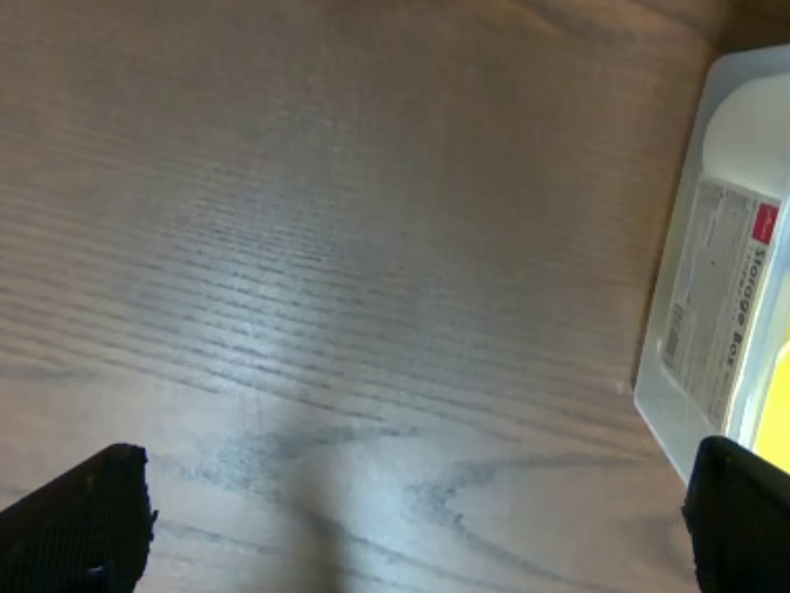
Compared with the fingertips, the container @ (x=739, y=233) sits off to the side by 4.5 in right.
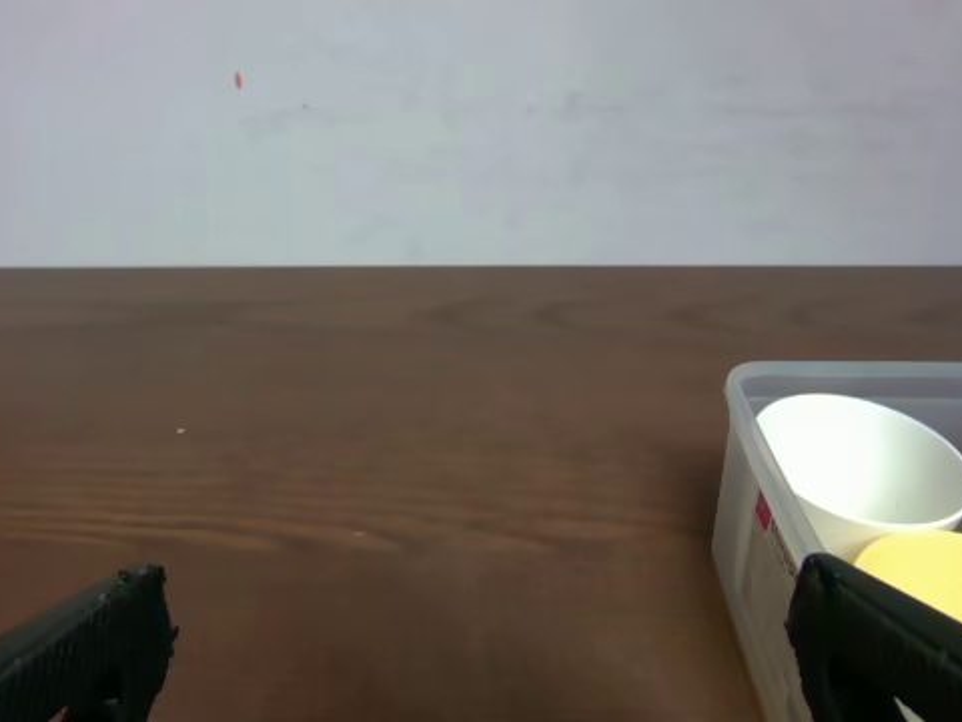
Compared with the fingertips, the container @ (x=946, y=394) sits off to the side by 8.1 in right.
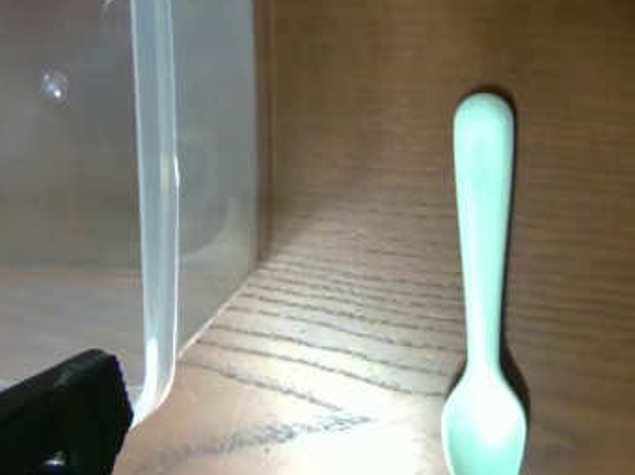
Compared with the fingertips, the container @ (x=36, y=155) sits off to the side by 6.2 in left.
